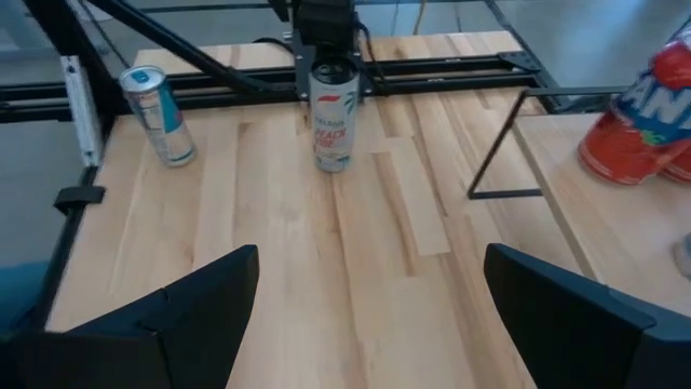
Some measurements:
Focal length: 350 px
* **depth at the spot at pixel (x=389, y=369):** 360 mm
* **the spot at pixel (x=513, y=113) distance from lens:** 367 mm
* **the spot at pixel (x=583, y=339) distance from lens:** 69 mm
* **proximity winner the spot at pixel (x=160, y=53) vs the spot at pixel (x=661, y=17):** The spot at pixel (x=160, y=53)
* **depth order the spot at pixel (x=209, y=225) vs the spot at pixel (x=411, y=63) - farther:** The spot at pixel (x=411, y=63)
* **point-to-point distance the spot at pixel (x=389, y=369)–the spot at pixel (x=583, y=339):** 328 mm
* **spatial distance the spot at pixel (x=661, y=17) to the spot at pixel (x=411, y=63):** 3105 mm
